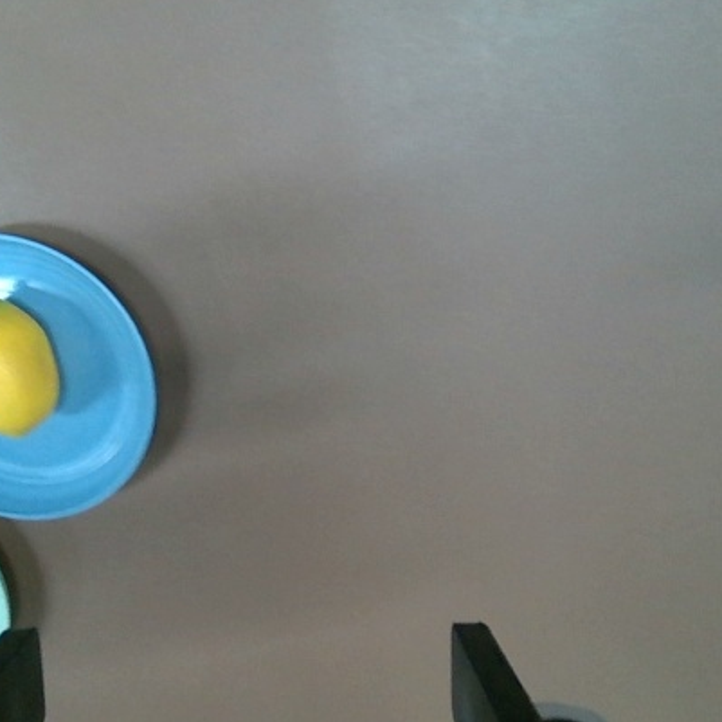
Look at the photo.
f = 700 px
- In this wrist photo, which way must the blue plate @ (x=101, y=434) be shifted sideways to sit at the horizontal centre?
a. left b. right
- b
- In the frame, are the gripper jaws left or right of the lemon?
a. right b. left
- a
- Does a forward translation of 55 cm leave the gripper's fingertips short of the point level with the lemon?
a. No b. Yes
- a
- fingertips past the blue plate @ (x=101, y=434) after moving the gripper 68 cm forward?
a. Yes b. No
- a
